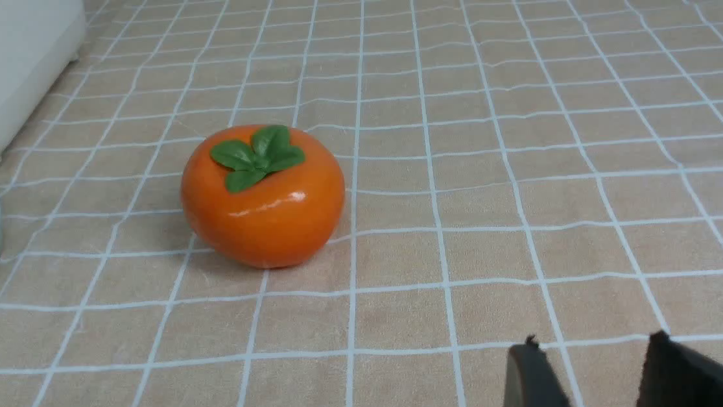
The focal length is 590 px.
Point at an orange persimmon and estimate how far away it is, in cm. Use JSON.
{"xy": [263, 195], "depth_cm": 29.1}
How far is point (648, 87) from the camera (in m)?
0.426
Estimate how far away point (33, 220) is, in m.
0.386
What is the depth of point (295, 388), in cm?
26.8
